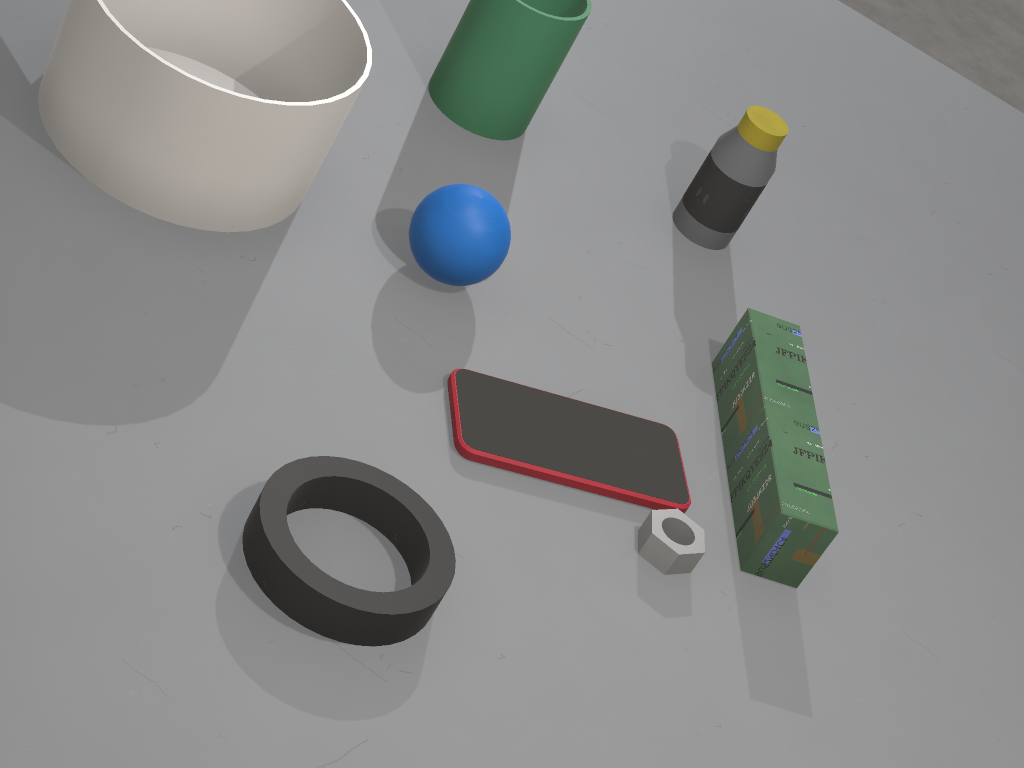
Tell me how far it is between the box at (773,450) and the phone at (566,441). I need it in feet.
0.4ft
In three-dimensional space, how far apart are the nut at (671,541) and the spot at pixel (911,396)? I need it in feet.
1.0ft
I'd like to know the distance between the spot at pixel (738,648) and the spot at pixel (156,258). I need it in feet.
1.2ft
What distance separates the spot at pixel (911,396) from the camera? I need it in feet.
5.0ft
The box at (773,450) — depth? I need it in feet.
4.3ft
I want to know how far the phone at (566,441) is from the camera. I need it in feet.
4.3ft
Am I right that the nut at (671,541) is closer to the camera than the spot at pixel (725,145), or not? (Y/N)
Y
